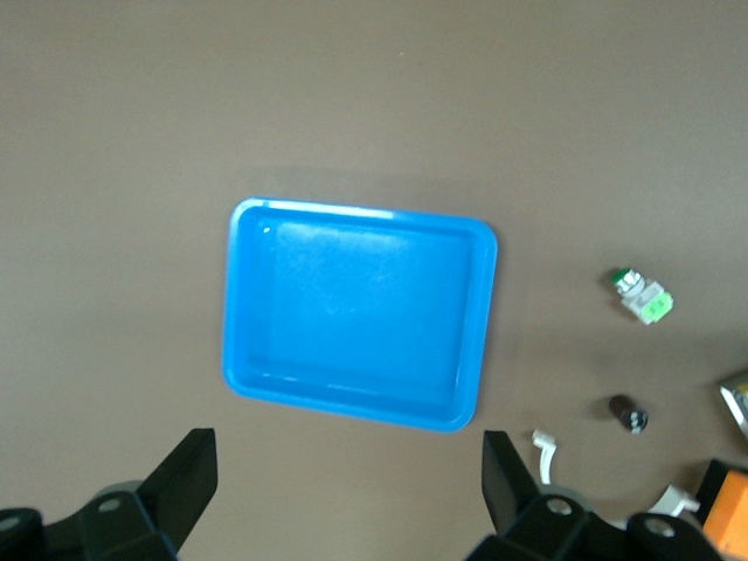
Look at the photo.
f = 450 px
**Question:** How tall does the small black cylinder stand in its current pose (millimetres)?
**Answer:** ~48 mm

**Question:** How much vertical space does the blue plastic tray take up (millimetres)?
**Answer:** ~28 mm

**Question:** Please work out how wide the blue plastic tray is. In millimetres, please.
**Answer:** ~332 mm

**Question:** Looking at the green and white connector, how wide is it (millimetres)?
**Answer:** ~41 mm

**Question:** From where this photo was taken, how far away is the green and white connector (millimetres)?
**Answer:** ~497 mm

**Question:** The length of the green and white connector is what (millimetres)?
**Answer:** ~68 mm

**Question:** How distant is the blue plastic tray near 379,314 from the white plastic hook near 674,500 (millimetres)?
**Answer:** ~418 mm

